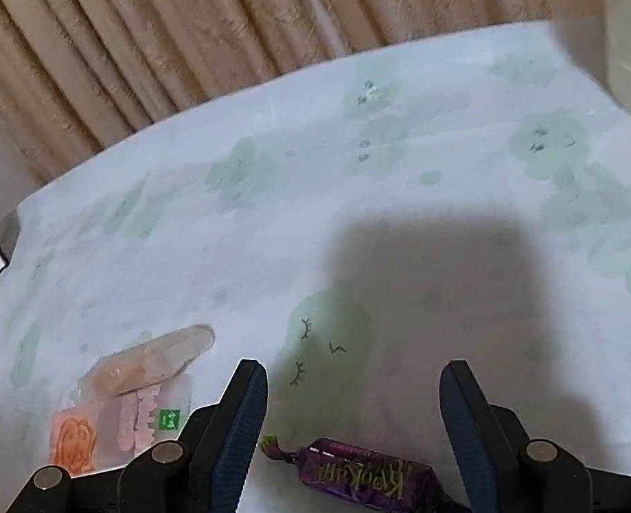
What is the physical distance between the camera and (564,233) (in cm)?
15.6

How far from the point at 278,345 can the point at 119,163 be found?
12.96 inches

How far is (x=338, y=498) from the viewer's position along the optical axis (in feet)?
0.412

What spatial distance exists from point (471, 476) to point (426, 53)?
295 mm

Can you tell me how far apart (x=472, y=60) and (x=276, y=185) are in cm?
17.1

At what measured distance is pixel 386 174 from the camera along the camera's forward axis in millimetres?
230

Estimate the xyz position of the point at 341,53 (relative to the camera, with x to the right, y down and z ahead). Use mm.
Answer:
(44, -391, 748)

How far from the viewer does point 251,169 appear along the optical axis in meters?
0.301

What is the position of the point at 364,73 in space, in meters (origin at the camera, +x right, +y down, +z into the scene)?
(0.036, -0.143, 0.306)

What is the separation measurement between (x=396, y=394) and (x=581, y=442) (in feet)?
0.222

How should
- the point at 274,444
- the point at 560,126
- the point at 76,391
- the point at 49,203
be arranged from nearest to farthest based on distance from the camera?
the point at 274,444
the point at 560,126
the point at 76,391
the point at 49,203

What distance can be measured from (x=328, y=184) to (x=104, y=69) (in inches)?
32.57

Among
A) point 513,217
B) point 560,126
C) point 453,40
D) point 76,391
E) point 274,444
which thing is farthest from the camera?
point 453,40

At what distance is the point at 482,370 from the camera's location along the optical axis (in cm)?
13.5

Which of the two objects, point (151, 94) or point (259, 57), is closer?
point (259, 57)

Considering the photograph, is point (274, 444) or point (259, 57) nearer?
point (274, 444)

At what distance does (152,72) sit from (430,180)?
77.4 cm

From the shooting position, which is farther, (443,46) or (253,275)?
(443,46)

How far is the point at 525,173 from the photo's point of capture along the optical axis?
187mm

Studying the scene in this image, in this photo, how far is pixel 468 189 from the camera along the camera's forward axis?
19.7 cm

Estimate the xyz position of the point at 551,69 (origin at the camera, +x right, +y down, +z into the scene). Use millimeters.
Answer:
(160, -132, 238)

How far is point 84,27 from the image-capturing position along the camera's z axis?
72.2 cm

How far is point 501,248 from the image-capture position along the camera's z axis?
0.544ft
